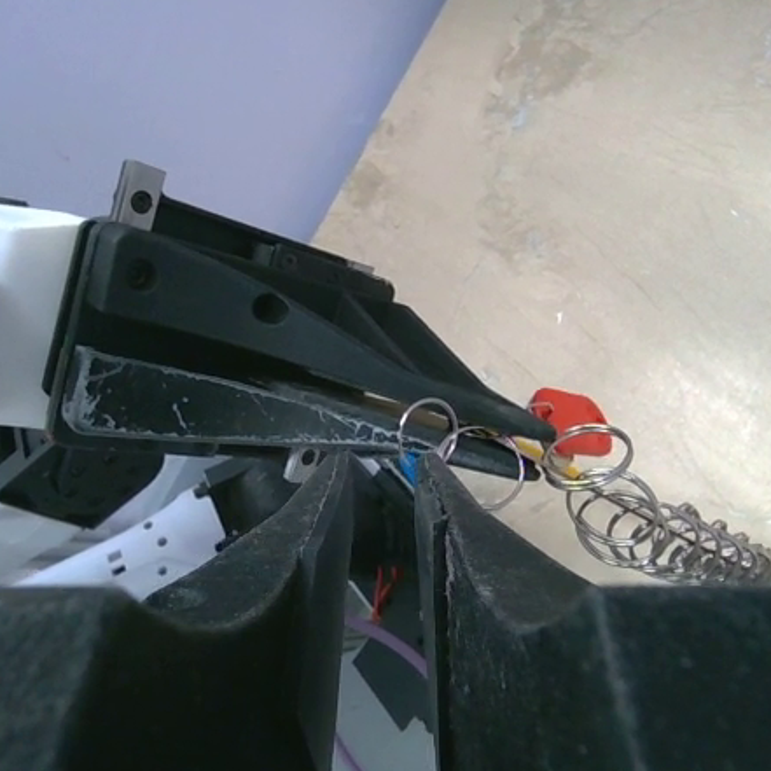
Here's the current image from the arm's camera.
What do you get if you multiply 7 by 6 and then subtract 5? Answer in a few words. Thirty-seven
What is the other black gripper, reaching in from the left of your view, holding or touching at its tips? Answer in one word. Rings
Report fingertip-to-red key at (569, 409) range. In centimeters, please. Just the number. 7.4
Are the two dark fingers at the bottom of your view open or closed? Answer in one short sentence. They are slightly open, with a narrow gap between them.
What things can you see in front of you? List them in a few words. Two robot grippers, metal rings, a red key-like piece, a beige surface
